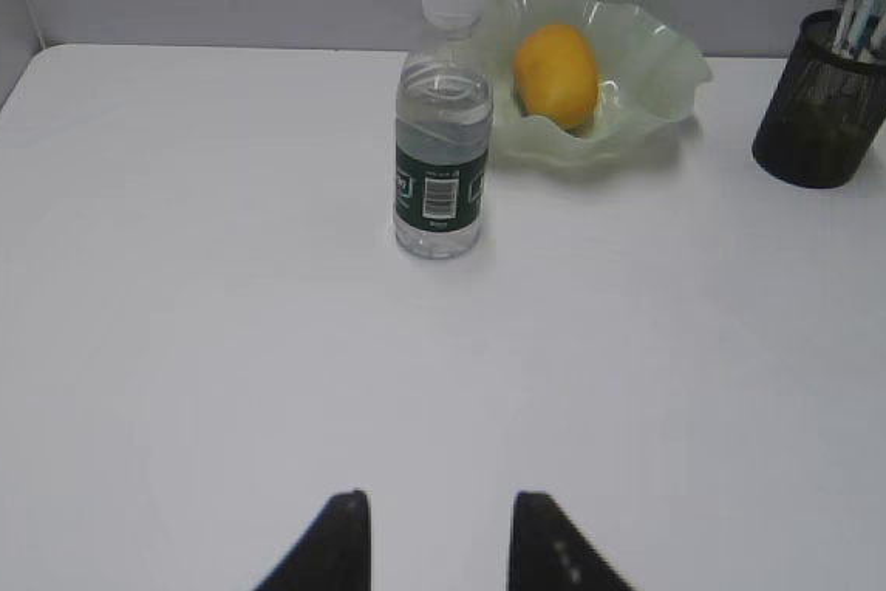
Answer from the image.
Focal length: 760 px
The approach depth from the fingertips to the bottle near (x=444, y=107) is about 0.352m.
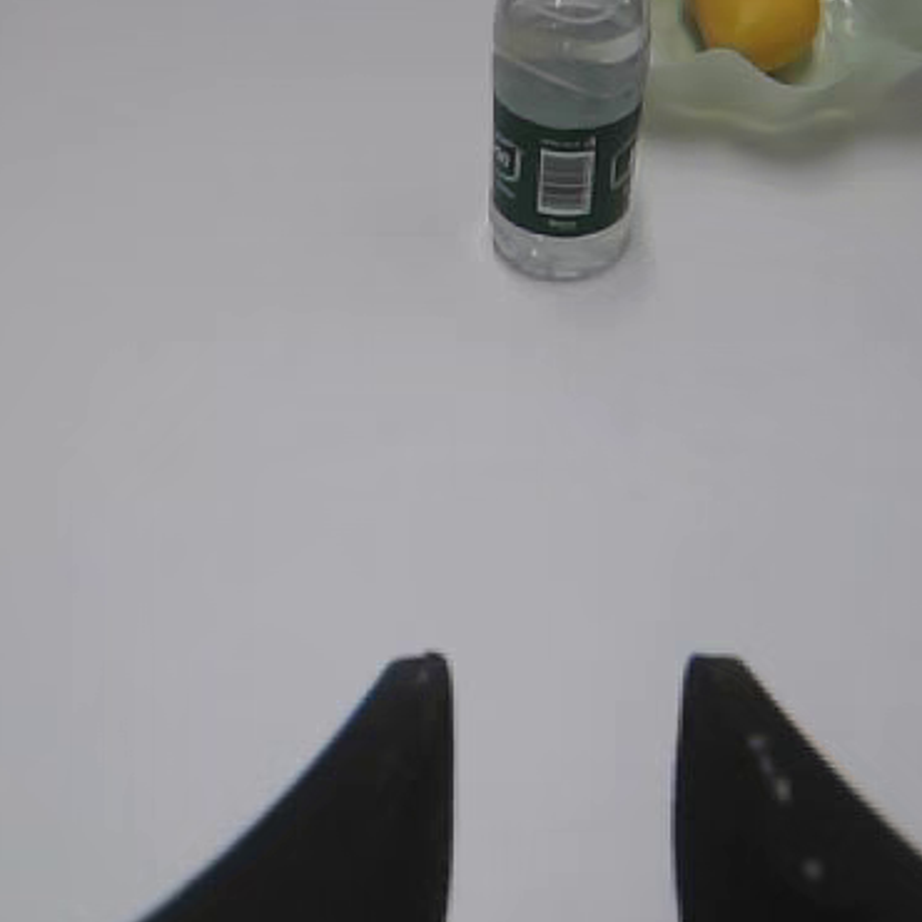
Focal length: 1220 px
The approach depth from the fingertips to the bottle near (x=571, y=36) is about 0.352m.
